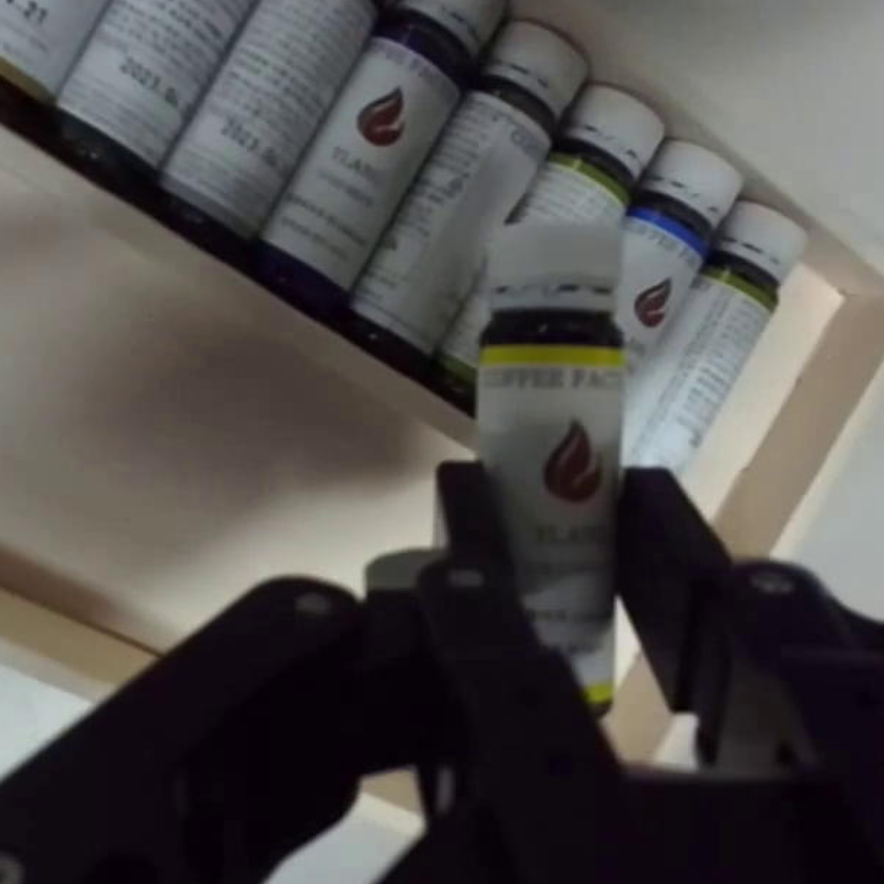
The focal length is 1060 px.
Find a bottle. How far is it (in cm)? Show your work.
Location: (398, 99)
Edges: (333, 107), (424, 158)
Apparent span = √((424 − 333)² + (158 − 107)²) = 104 px
Actual span ≈ 2.2 cm
Distance = focal length × actual span / apparent span = 1060 × 2.2 / 104 = 22.4 cm
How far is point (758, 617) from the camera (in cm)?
12.0
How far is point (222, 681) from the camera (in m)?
0.106
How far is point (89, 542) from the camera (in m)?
0.242
